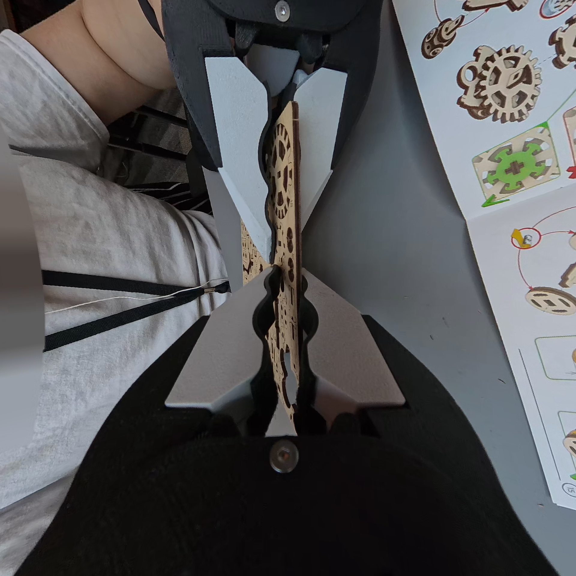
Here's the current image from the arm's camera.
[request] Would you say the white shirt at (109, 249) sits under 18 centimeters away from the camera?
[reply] no
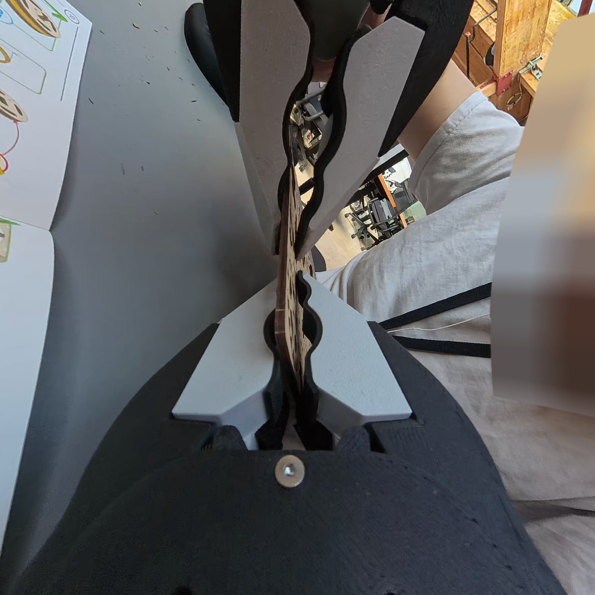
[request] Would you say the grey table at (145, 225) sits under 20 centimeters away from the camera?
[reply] yes
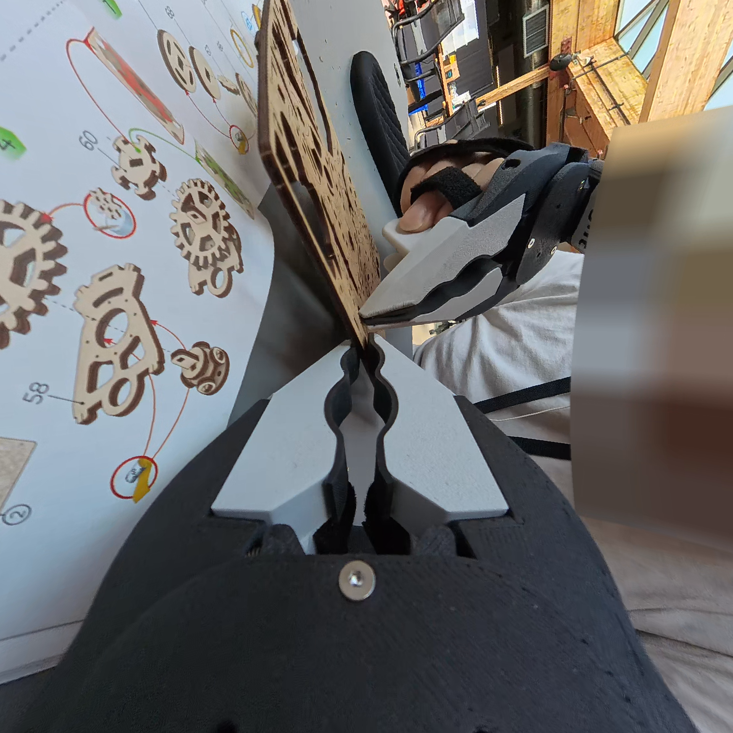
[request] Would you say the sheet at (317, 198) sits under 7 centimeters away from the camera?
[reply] no
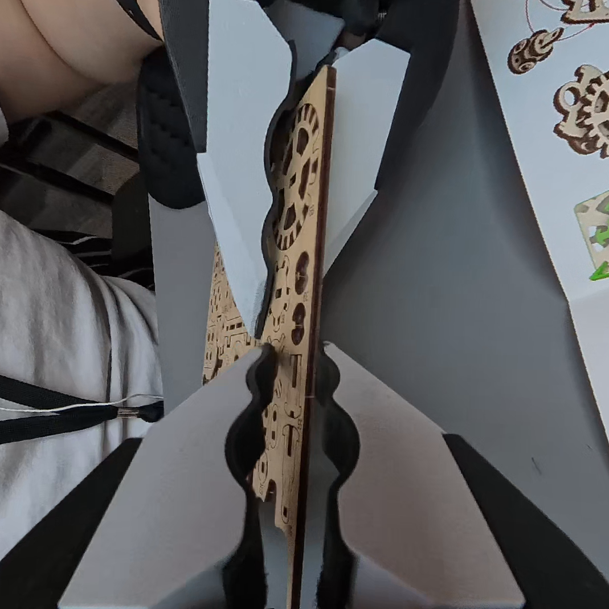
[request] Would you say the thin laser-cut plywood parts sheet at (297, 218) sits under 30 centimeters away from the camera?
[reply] yes
